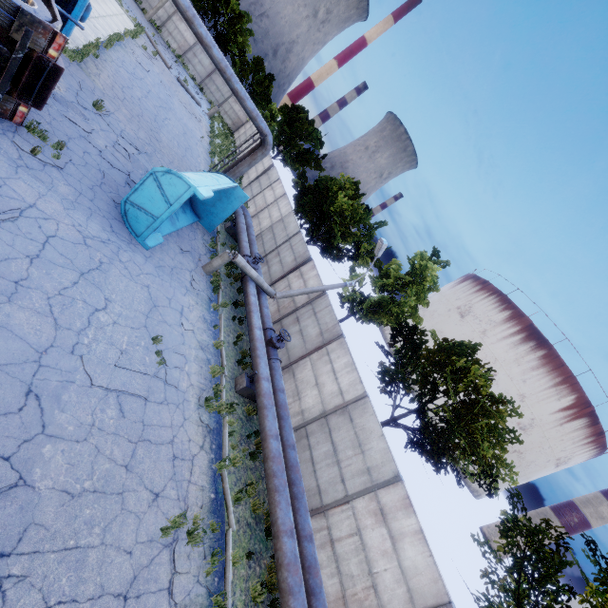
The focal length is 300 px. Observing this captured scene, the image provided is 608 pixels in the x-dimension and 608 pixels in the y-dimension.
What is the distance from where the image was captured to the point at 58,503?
4934 mm

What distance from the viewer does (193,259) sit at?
516 inches

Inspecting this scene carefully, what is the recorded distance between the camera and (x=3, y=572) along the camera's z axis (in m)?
4.06

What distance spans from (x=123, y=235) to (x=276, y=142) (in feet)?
96.4

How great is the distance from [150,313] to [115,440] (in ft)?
12.6

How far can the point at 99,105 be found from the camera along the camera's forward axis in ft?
40.9

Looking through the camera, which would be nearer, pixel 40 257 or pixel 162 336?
pixel 40 257

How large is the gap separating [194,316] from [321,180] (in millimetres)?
16061

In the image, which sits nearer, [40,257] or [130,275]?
[40,257]

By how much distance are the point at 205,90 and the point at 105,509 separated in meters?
43.7

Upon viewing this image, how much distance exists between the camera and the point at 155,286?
9.95 m

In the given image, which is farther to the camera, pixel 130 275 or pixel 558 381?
pixel 558 381

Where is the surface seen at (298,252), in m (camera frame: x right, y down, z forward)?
(-0.31, -3.11, 18.28)

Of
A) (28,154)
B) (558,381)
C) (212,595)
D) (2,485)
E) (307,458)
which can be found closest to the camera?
(2,485)

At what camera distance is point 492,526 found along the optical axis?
168 feet

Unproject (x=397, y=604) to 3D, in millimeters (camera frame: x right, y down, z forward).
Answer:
(2441, 7843, 7930)

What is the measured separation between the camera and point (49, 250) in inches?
284

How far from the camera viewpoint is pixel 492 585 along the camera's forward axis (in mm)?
9367

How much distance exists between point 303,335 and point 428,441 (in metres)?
8.18

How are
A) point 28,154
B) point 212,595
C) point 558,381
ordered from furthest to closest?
point 558,381 > point 28,154 > point 212,595

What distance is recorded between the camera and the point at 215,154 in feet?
79.4

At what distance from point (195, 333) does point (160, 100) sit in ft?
62.4

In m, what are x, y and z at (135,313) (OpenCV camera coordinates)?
(-4.74, 0.28, 8.55)
